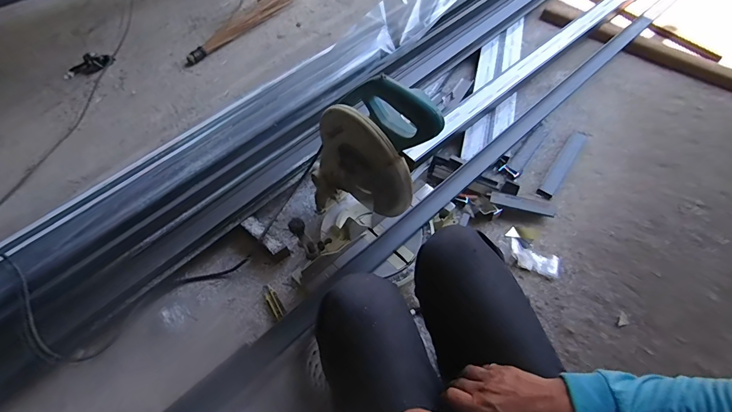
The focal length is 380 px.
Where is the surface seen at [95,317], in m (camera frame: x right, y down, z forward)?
(-0.663, 0.274, 0.921)

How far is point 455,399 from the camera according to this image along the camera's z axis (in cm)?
46.1

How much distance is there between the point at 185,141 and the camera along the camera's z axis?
118.6 centimetres

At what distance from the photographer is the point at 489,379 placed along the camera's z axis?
459mm

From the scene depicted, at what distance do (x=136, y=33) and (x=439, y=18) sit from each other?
1.298m

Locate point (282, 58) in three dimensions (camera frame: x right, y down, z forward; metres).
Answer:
(-0.342, -0.604, 1.546)

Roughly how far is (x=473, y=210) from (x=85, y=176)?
4.170 ft

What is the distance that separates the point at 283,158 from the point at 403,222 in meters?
0.413

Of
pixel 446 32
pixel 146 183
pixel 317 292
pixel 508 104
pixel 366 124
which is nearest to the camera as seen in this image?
pixel 366 124

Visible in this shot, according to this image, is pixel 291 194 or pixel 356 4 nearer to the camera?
pixel 291 194

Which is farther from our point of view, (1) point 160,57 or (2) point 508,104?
(1) point 160,57

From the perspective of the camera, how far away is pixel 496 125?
4.227 feet

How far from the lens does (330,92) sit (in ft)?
4.330

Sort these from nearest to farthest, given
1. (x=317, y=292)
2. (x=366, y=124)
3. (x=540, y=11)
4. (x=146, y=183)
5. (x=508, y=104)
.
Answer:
1. (x=366, y=124)
2. (x=317, y=292)
3. (x=146, y=183)
4. (x=508, y=104)
5. (x=540, y=11)

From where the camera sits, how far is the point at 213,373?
2.931 ft

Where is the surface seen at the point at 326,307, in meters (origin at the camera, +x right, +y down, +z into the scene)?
(-0.052, 0.133, 0.492)

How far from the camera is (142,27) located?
5.437 ft

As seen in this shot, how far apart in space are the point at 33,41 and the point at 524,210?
199.3 centimetres

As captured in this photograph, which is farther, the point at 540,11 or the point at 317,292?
the point at 540,11

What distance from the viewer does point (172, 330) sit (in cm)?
96.5

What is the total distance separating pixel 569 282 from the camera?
3.335 ft

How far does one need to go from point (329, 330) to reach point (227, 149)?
0.836 meters

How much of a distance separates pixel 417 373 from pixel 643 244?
37.05 inches
